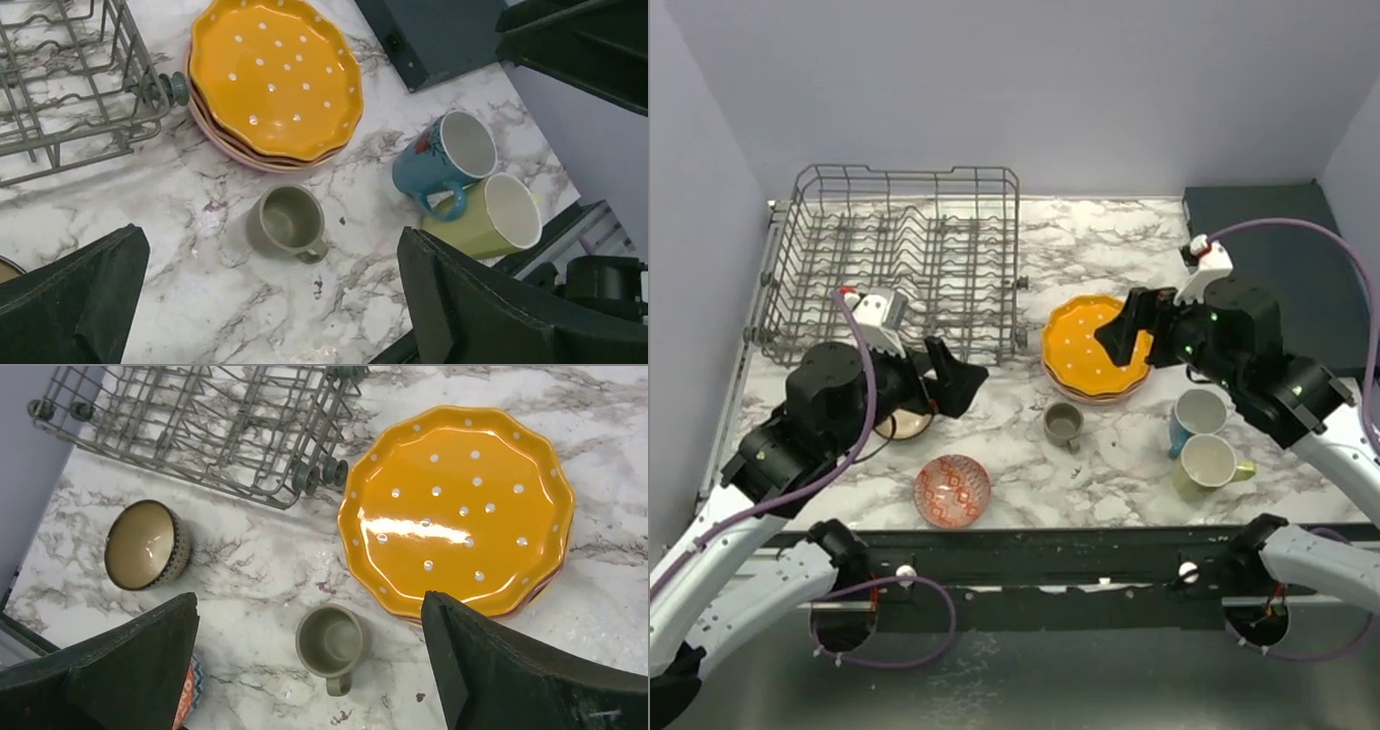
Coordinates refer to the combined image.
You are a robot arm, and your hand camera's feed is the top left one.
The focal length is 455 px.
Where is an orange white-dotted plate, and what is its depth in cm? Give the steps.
Position in the image: (276, 73)
Opposite edges: (203, 13), (350, 137)
Apparent size = sqrt((350 - 203)^2 + (137 - 13)^2) = 192 px
Actual size ≈ 19.3 cm
Depth = focal length * actual size / apparent size = 455 * 19.3 / 192 = 45.7 cm
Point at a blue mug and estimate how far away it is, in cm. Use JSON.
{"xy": [445, 164], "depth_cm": 47.4}
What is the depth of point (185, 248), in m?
0.42
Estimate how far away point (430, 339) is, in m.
0.12
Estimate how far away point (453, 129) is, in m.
0.50
